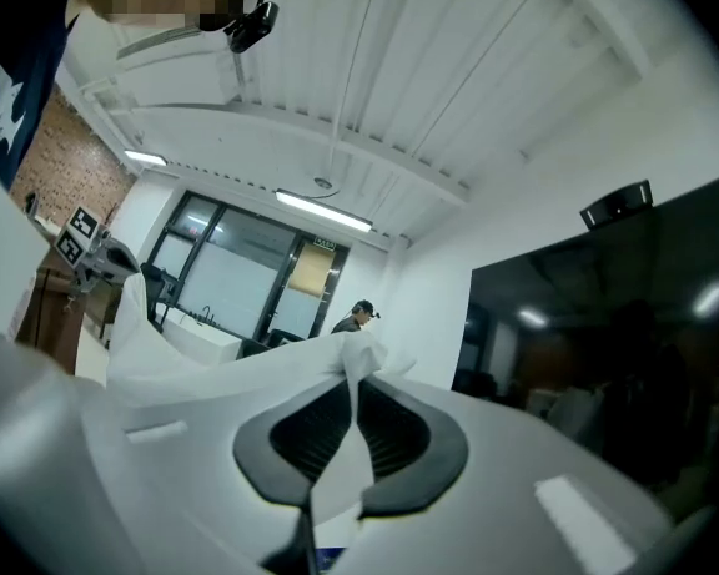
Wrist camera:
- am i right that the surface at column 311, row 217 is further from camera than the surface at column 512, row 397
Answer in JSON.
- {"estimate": true}
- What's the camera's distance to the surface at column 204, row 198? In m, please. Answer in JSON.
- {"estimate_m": 2.68}
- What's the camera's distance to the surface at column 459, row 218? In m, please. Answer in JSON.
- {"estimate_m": 1.71}
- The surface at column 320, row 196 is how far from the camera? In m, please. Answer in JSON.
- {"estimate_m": 2.48}
